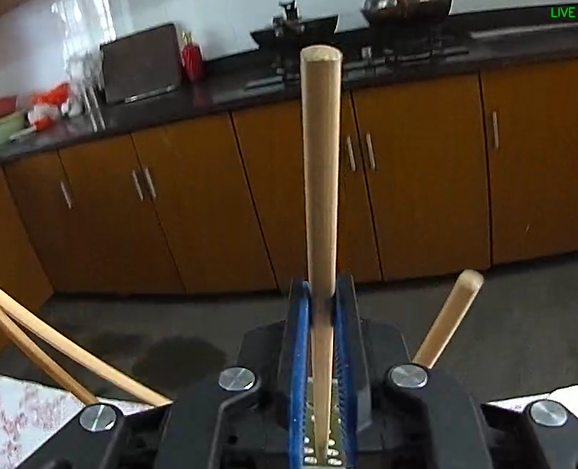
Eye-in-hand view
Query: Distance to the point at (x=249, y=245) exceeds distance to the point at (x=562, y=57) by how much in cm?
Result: 52 cm
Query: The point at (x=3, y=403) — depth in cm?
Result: 48 cm
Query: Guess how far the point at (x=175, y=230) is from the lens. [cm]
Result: 160 cm
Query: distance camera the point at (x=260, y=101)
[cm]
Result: 130 cm
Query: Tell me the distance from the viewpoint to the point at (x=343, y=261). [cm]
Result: 153 cm
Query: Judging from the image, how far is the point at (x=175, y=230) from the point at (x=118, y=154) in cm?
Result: 34 cm
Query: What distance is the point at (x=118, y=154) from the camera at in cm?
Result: 150 cm
